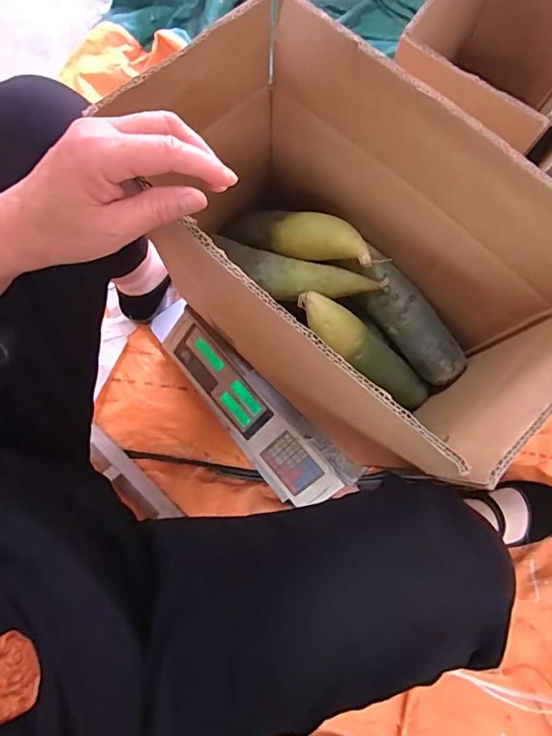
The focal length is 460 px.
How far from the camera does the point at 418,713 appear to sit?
68.3 cm

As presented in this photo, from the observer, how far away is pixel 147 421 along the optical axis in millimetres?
724

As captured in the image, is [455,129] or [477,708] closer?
[455,129]

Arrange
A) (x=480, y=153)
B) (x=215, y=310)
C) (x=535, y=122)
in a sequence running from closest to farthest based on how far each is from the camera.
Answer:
1. (x=480, y=153)
2. (x=535, y=122)
3. (x=215, y=310)

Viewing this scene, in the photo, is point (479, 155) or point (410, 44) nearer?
point (479, 155)

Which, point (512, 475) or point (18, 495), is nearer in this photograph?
point (18, 495)

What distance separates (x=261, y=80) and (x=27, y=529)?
41.8cm

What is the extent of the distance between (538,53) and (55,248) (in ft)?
2.703

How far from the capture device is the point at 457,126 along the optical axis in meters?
0.313

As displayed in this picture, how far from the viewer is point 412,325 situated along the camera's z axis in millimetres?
490

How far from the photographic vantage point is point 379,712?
688mm

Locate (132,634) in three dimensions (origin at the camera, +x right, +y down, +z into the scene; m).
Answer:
(-0.105, 0.191, 0.355)

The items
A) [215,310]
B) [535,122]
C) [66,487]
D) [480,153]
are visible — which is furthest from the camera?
[215,310]

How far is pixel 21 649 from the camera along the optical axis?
0.246 m

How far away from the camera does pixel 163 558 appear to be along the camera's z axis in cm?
37.0

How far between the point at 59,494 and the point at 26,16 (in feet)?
3.529

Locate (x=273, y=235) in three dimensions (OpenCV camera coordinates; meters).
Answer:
(-0.004, -0.152, 0.498)

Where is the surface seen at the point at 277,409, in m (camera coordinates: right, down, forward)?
(0.002, 0.050, 0.627)

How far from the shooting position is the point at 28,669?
0.805 feet

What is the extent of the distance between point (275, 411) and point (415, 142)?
38.5 centimetres

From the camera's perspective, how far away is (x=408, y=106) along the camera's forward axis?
332 mm

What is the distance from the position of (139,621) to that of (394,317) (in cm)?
36.2

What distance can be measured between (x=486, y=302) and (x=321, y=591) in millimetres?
306
